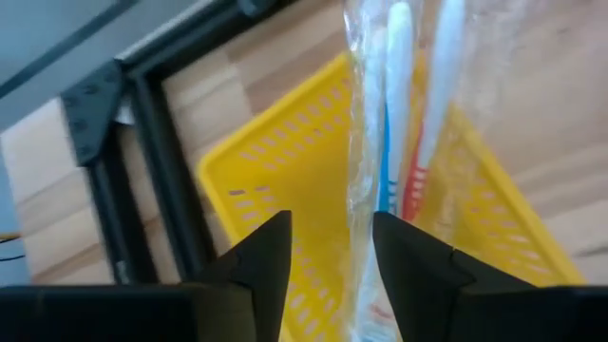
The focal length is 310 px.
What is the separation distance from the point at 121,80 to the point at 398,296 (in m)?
0.227

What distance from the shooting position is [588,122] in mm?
153

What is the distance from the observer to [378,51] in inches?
4.91

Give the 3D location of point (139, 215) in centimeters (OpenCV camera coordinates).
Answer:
(-12.6, 3.1, 23.1)

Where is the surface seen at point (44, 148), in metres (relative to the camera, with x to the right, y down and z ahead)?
(-0.227, -0.022, 0.263)

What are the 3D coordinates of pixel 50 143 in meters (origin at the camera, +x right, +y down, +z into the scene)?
(-0.219, -0.026, 0.261)

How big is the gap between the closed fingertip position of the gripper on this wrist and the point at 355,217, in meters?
0.033

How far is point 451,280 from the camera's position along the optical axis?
60 mm

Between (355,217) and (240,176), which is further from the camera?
(240,176)

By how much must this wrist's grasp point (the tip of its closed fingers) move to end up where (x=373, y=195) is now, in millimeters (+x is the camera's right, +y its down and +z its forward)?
(19, -10, 23)

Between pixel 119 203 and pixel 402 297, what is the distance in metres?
0.215

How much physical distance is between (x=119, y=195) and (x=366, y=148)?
7.46 inches

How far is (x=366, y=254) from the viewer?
0.136 metres

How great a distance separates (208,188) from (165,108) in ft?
0.344

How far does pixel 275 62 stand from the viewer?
205 mm

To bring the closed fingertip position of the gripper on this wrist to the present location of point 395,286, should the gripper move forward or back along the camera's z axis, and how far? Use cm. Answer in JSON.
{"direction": "back", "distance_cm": 2.4}

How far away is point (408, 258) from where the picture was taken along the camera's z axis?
0.077 m

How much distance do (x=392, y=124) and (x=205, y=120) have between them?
14.6 centimetres

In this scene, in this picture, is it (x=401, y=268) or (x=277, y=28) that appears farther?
(x=277, y=28)

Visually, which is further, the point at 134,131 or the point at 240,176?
the point at 134,131

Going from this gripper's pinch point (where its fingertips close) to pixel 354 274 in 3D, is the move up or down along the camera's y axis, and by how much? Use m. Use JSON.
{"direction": "down", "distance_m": 0.028}

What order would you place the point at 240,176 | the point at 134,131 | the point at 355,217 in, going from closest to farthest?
the point at 355,217 < the point at 240,176 < the point at 134,131

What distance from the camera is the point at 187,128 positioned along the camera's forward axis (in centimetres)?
22.3

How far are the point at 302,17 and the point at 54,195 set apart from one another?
247 mm

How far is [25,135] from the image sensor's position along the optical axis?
0.898 feet

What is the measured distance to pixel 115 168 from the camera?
0.229 m

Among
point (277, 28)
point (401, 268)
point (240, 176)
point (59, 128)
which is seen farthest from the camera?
point (59, 128)
